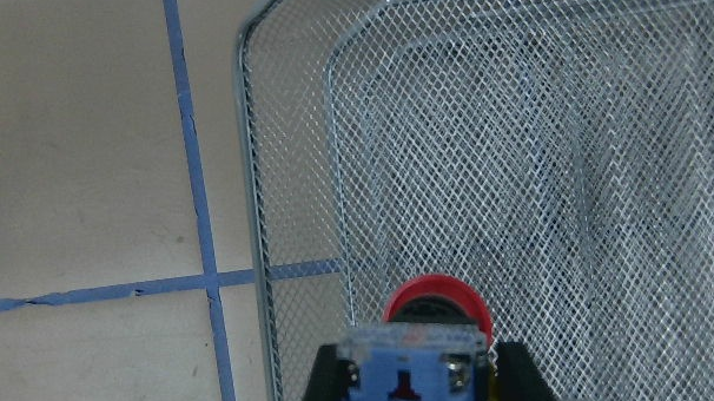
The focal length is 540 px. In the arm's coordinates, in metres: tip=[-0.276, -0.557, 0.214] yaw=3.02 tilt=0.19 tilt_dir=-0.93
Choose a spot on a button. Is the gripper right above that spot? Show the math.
Button: at (436, 303)
Where the gripper would land: (420, 379)
Offset right in the picture ≈ 0.004 m
Offset up in the picture ≈ 0.017 m
Picture right, in the arm's axes = (cos(yaw), sin(yaw)) = (cos(3.02), sin(3.02)) = (-0.993, 0.121)
Picture up, in the arm's axes = (-sin(yaw), cos(yaw)) = (-0.121, -0.993)
Move = offset right × picture right + offset up × picture up = 0.004 × (-0.993, 0.121) + 0.017 × (-0.121, -0.993) = (-0.006, -0.016) m
Goal = tip + move = (-0.276, -0.557) + (-0.006, -0.016) = (-0.282, -0.573) m
Distance to move = √((-0.006)² + (-0.016)²) = 0.017 m
Lined up (within 0.02 m)? 0.017 < 0.02, so yes
